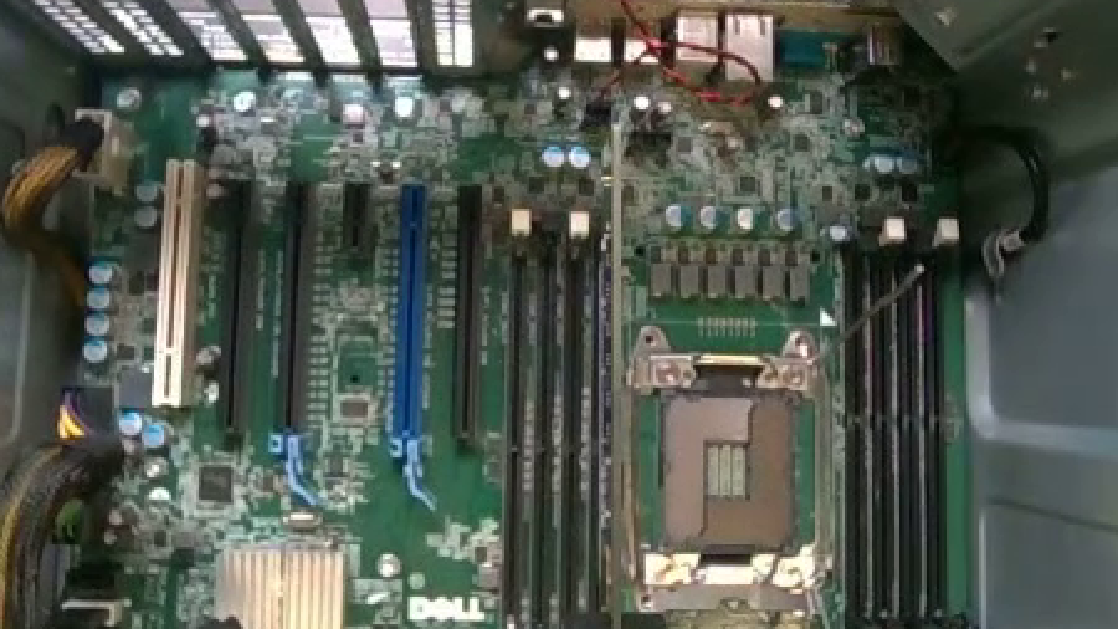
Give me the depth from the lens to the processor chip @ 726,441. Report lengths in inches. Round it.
14in
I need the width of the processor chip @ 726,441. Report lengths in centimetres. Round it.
5cm
